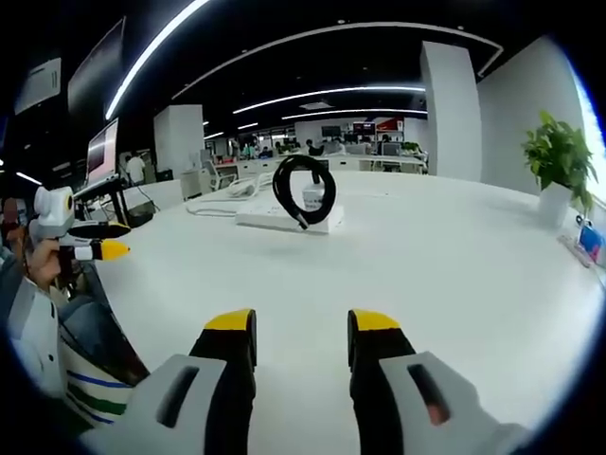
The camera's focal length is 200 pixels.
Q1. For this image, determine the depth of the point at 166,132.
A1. 3535 mm

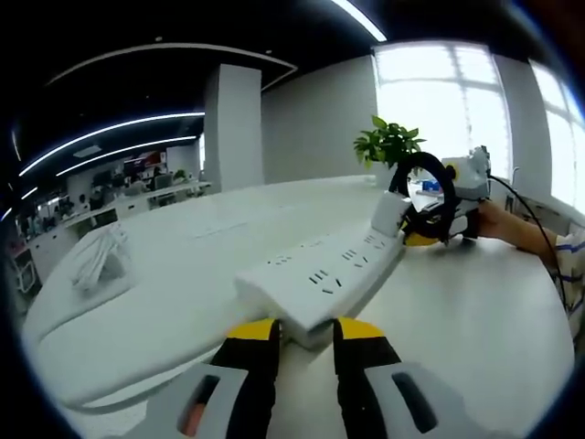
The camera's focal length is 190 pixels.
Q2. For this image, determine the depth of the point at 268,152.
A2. 3603 mm

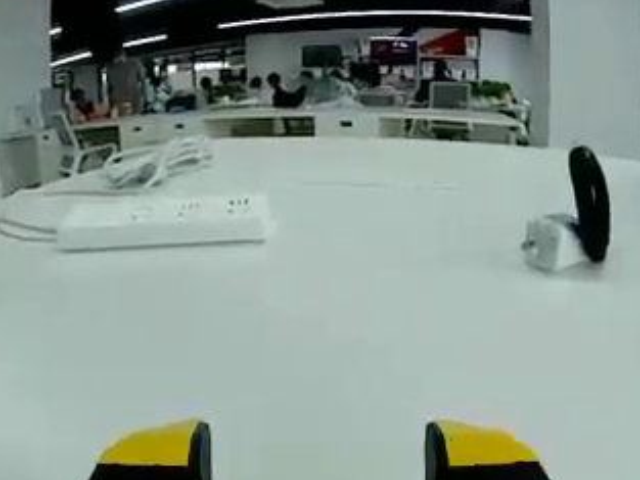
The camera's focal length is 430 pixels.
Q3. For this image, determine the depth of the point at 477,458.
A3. 82 mm

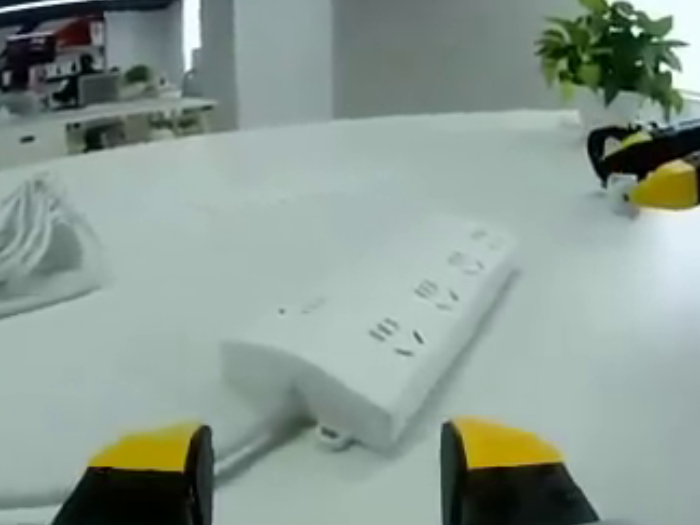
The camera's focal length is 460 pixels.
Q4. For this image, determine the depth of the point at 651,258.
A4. 321 mm

